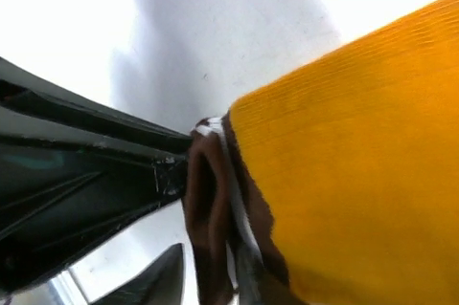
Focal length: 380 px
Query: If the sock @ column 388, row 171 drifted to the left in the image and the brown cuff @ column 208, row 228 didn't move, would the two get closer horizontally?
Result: Yes.
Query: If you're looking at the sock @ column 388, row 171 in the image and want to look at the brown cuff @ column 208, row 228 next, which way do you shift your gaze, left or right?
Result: Left.
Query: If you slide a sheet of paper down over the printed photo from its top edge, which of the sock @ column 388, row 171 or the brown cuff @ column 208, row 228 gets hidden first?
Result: The sock.
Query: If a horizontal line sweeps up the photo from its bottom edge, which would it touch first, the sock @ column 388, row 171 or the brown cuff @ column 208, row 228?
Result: The brown cuff.
